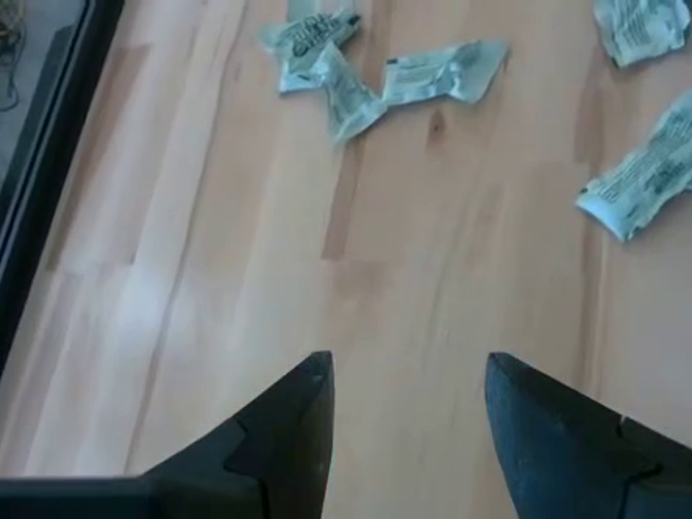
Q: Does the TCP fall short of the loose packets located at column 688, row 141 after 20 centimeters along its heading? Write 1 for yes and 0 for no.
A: 0
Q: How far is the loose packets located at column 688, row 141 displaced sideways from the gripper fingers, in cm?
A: right 10.3 centimeters
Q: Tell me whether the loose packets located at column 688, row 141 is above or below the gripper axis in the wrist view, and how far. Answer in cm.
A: up 4.3 centimeters
